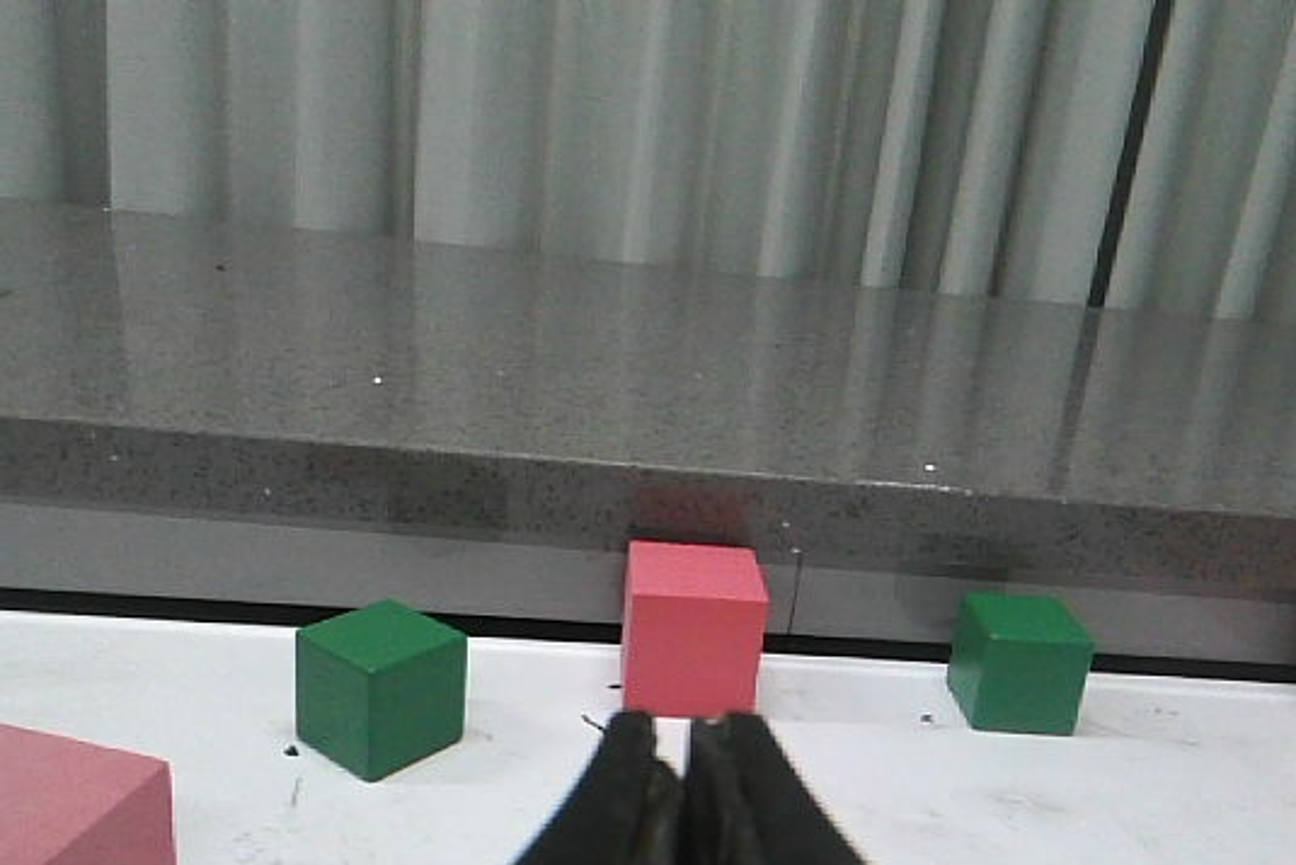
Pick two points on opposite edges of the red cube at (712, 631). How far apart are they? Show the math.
Physical span ≈ 6.1 cm
Edge pixels: (624, 627), (765, 634)
Span in the image = √((765 - 624)² + (634 - 627)²) = 141 px
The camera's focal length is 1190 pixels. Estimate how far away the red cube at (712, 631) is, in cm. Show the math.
Distance = focal length × physical span / span in the image = 1190 × 6.1 / 141 = 51.5 cm
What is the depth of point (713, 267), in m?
1.192
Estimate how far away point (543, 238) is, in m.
1.170
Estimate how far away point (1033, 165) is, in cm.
117.8
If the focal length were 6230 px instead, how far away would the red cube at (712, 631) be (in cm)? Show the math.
Distance = focal length × physical span / span in the image = 6230 × 6.1 / 141 = 269.5 cm
